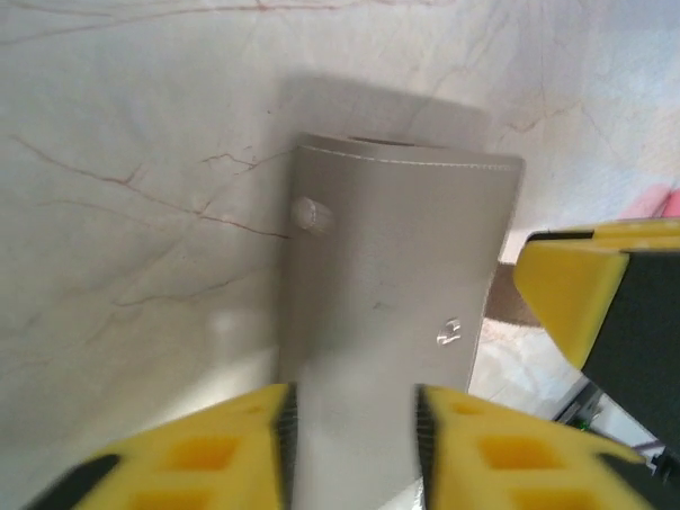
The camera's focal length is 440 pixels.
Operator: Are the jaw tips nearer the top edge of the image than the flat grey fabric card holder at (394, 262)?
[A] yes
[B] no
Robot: [B] no
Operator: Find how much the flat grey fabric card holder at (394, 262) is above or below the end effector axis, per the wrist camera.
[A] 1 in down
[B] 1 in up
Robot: [B] 1 in up
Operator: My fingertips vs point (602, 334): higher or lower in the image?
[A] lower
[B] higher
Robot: [A] lower
